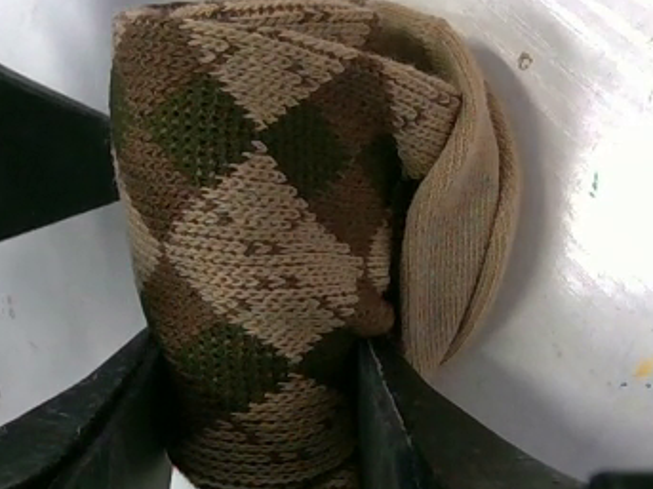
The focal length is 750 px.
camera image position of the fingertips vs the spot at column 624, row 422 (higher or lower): higher
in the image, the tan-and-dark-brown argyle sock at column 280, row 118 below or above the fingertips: above
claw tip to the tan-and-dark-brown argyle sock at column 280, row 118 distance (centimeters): 5.7
